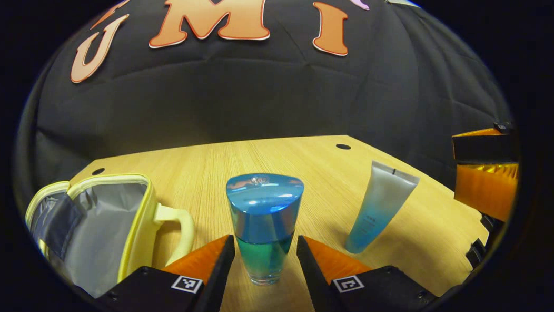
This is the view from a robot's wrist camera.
Q: Locate a wooden table with one point.
A: (255,157)
Q: is pixel (250,289) closer than 9.9 centimeters to the camera
(Y/N)
A: N.
Q: camera to pixel (283,216) longer than camera to pixel (287,73)? (Y/N)
A: N.
Q: Point to the blue-and-silver tube, then give the depth in centimeters.
A: (381,207), 14 centimeters
